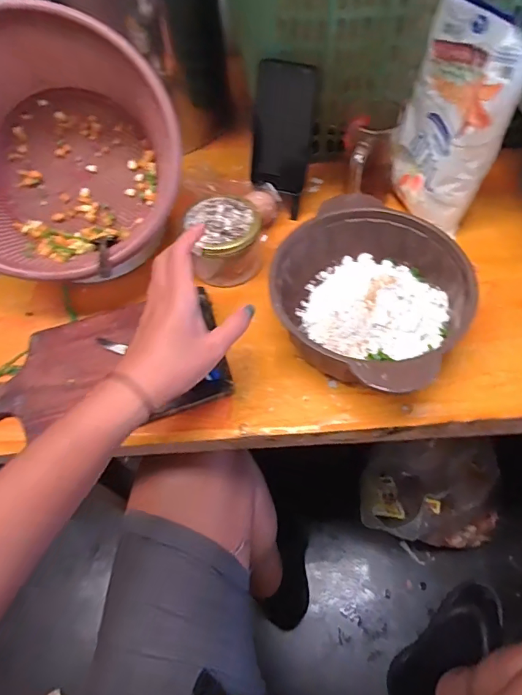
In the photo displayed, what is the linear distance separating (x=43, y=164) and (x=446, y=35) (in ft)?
1.702

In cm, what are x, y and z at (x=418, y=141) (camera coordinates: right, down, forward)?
(21.1, -27.6, 54.9)

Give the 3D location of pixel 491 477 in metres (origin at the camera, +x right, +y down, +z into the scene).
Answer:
(0.402, 0.224, 0.756)

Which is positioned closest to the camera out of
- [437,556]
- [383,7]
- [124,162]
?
[383,7]

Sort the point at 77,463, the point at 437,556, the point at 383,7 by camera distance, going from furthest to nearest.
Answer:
1. the point at 437,556
2. the point at 383,7
3. the point at 77,463

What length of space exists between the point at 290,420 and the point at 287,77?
406 millimetres

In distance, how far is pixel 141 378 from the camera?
0.353 meters

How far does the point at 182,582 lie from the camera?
536 millimetres

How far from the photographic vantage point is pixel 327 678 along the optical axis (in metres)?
0.861

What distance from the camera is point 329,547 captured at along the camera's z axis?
96.3cm

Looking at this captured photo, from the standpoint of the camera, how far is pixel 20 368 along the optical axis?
0.512m

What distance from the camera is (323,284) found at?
1.752ft

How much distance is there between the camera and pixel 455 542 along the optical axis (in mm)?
888

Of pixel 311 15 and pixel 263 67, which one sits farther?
pixel 263 67

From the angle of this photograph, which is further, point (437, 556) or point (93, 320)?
point (437, 556)

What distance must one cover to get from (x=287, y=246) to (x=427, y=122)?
270 millimetres

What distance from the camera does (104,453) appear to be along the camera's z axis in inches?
13.91

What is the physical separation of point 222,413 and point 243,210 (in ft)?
0.791

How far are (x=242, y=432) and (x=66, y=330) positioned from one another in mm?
242

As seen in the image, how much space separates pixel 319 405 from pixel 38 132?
0.492m

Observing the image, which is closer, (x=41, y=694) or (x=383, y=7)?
(x=383, y=7)

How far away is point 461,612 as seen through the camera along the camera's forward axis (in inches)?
32.66

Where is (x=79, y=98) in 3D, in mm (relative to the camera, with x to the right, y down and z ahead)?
(-250, -345, 596)
